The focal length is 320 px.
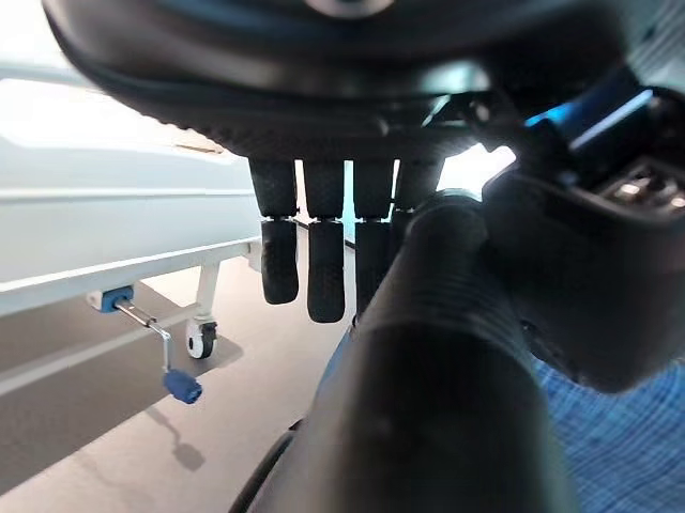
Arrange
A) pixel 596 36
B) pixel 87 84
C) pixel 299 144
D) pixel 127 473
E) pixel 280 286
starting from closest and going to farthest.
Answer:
pixel 596 36 → pixel 299 144 → pixel 280 286 → pixel 87 84 → pixel 127 473

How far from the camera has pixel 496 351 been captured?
6.0 centimetres

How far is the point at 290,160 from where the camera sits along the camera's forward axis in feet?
0.308

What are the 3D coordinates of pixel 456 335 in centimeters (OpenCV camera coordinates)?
(1.9, 1.3, 6.2)

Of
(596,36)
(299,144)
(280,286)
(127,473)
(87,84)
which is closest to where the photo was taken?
(596,36)

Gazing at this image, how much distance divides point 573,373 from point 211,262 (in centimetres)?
55.5

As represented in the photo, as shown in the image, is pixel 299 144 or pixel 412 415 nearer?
pixel 412 415

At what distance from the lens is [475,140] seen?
68 mm

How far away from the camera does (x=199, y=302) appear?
686 millimetres

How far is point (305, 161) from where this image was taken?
3.83 inches

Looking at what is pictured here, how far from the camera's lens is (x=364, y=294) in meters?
0.127

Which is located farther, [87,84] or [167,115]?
[87,84]

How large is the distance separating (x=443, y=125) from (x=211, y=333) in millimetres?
742

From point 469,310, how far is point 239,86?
59 mm

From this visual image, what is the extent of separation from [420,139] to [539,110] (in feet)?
0.078

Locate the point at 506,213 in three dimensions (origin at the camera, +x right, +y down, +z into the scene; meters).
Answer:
(0.029, -0.011, 0.063)

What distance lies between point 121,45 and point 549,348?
0.309 ft

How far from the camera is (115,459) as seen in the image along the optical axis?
0.497m

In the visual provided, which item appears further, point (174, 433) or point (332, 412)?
point (174, 433)

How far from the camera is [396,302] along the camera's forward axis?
7.0cm

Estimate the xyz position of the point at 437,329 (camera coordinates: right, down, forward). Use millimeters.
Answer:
(15, 12, 62)

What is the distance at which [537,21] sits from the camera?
0.045m

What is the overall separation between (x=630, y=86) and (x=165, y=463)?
0.694 meters
